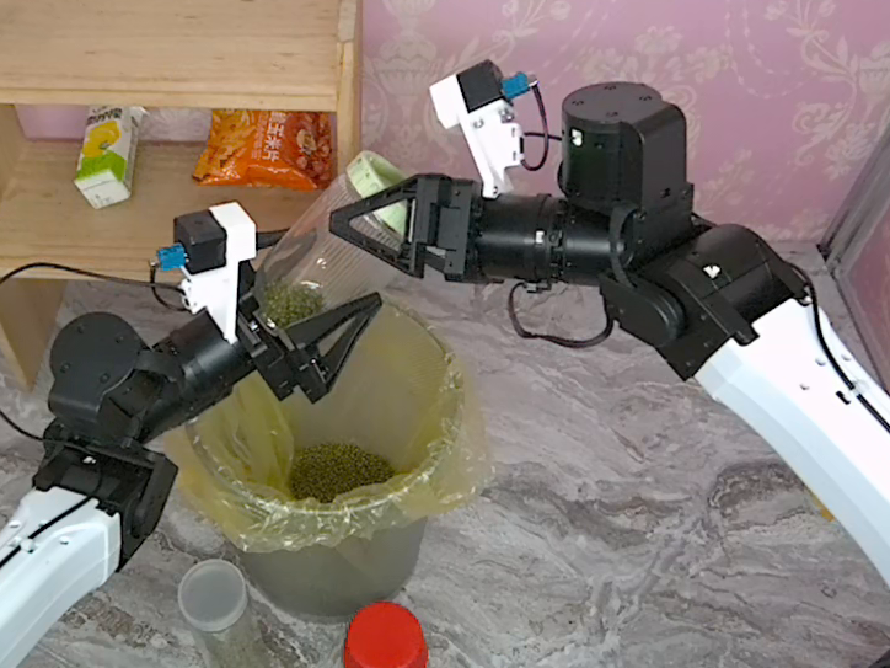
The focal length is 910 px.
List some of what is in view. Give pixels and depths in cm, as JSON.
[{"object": "green mung beans pile", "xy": [316, 470], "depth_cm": 97.3}, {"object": "white lid glass jar", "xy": [213, 592], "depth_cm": 74.4}, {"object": "orange snack bag", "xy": [239, 148], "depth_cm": 97.2}, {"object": "red lid glass jar", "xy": [386, 647], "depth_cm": 76.1}, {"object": "green white juice carton", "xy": [110, 135], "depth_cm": 97.1}]
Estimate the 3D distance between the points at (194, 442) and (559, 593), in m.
0.43
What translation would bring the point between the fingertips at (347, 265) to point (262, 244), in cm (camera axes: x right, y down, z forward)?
-6.4, -1.6, 0.5
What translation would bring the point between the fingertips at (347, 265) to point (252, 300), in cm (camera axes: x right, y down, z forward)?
-6.8, 2.8, -3.1
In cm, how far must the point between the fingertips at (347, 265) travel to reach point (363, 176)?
8.6
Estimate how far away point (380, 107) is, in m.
1.09
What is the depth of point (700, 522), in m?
0.98
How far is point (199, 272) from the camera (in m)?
0.60
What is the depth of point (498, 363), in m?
1.11
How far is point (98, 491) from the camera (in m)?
0.60
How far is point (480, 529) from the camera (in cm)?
97.1
